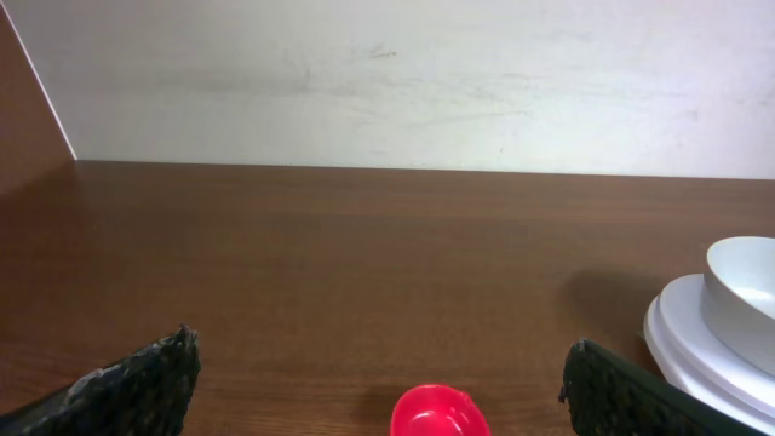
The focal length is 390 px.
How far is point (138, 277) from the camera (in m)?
0.39
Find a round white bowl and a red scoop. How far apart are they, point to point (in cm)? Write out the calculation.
Round white bowl: pixel (752, 321), depth ≈ 23.7 cm
Red scoop: pixel (434, 412), depth ≈ 24.6 cm
Offset across the image ≈ 20.2 cm
Depth offset = 24.6 − 23.7 = 0.9 cm
Distance = √(offset across the image² + depth offset²) = √(20.2² + 0.9²) = 20.2 cm
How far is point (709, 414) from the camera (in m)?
0.06
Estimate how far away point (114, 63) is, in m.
0.57
